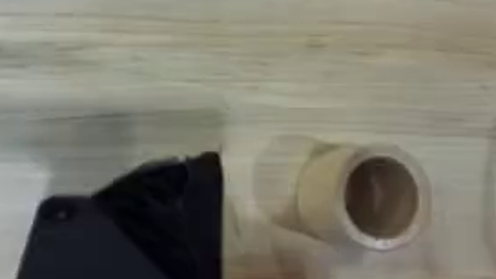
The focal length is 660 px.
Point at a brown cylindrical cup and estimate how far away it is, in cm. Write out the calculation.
Pixel: (363, 196)
Edge pixels: (296, 198), (429, 198)
Apparent span = 429 - 296 = 133 px
True span ≈ 7.8 cm
Distance from the camera = focal length · true span / apparent span = 660 · 7.8 / 133 = 38.7 cm
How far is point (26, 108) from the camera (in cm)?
38.1
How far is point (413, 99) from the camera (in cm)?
43.6
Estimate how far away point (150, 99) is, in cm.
39.7
